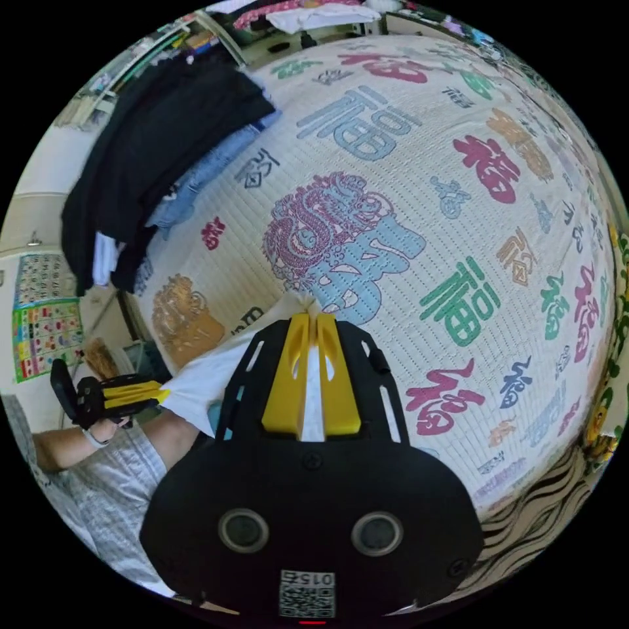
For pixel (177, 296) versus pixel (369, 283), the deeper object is pixel (177, 296).
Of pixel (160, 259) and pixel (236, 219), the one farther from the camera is pixel (160, 259).
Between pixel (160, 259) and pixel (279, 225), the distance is two hundred five millimetres.
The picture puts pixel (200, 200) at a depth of one hundred seventy-eight millimetres.
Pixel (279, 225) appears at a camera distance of one hundred sixty-nine millimetres.
